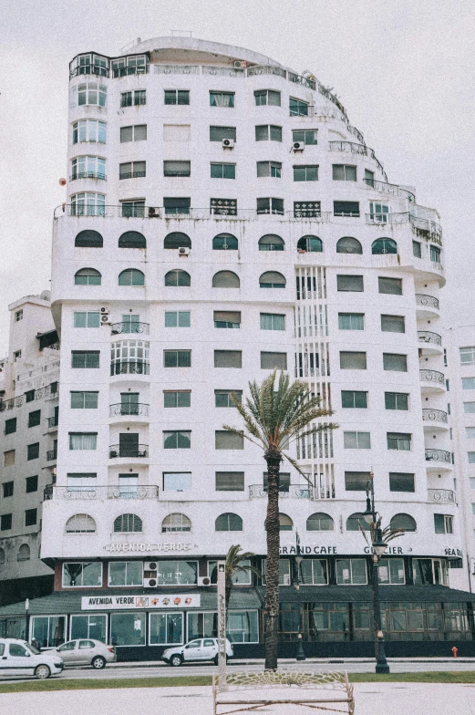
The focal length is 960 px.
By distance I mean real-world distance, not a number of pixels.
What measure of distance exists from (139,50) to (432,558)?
43918 millimetres

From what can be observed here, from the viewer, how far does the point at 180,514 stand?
61219 mm

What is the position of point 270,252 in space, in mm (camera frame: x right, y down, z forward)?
(2297, -7369, 67312)

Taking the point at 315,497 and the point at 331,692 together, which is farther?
the point at 315,497

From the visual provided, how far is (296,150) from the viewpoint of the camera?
234 ft

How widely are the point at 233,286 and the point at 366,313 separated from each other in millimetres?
9338

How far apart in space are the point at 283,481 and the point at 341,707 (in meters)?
38.5

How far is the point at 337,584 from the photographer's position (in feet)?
201

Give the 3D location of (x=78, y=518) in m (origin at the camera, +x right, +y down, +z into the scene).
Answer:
(-10.00, 10.15, 60.66)

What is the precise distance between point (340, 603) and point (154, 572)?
38.6ft

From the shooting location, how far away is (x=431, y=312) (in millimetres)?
69688

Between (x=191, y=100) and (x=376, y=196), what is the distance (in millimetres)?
15479

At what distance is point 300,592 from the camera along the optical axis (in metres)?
58.5

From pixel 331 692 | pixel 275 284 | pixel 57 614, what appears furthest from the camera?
pixel 275 284

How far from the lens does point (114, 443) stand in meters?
63.5

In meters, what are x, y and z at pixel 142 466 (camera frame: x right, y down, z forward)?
(-6.25, 7.18, 63.41)

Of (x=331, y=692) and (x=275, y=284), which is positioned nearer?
(x=331, y=692)

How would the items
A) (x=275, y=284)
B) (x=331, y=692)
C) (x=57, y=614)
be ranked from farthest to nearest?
(x=275, y=284), (x=57, y=614), (x=331, y=692)

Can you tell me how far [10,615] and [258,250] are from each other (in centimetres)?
2910

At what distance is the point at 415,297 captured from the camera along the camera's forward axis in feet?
226

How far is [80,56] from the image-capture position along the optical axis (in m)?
72.6

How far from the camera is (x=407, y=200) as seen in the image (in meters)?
73.5
